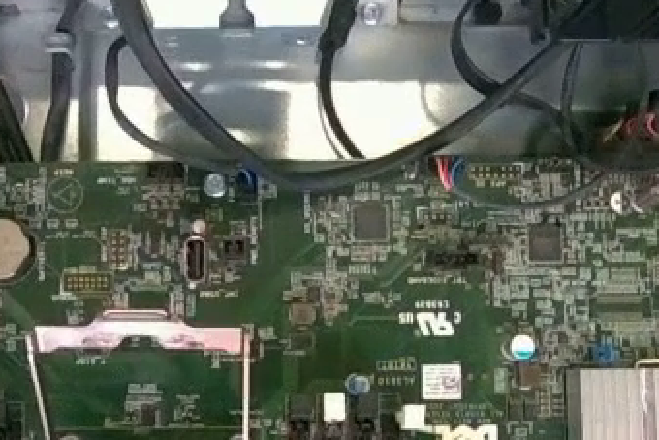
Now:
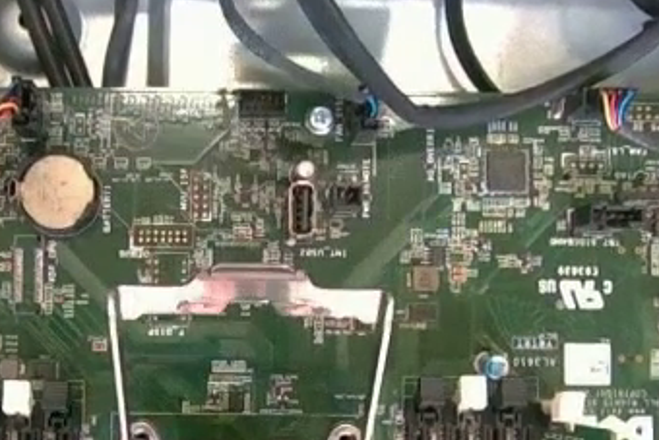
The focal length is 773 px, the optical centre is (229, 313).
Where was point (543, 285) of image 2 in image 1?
[403, 317]
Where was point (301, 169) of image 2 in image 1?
[195, 226]
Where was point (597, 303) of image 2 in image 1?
[449, 331]
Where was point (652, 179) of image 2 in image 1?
[492, 226]
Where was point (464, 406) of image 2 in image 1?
[328, 418]
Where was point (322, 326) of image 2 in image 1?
[218, 354]
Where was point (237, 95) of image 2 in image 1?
[145, 166]
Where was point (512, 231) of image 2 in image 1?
[376, 273]
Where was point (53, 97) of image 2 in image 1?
out of view
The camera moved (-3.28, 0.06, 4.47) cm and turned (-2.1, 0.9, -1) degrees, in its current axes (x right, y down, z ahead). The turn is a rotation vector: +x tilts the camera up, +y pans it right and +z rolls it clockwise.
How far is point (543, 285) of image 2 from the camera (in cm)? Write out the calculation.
Same point in image 1: (403, 317)
Lens distortion: small
Without the rotation = (403, 317) rotated by (2.1, -0.9, 1) degrees = (391, 292)
Parallax in x = 391 − 543 = -152 px
Pixels from centre = 391 − 229 = 162 px
Depth = (focal length × move right − pixels from centre × move ahead) / parallax = (773 × (-3.28) − 162 × 4.47) / (-152) = (-2535.44 − 724.14) / (-152) = -3259.58 / (-152) = 21.4 cm
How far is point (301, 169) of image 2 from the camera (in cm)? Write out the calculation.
Same point in image 1: (195, 226)
Lens distortion: small
Without the rotation = (195, 226) rotated by (2.1, -0.9, 1) degrees = (184, 196)
Parallax in x = 184 − 301 = -117 px
Pixels from centre = 184 − 229 = -45 px
Depth = (focal length × move right − pixels from centre × move ahead) / parallax = (773 × (-3.28) − (-45) × 4.47) / (-117) = (-2535.44 − (-201.15)) / (-117) = -2334.29 / (-117) = 20.0 cm
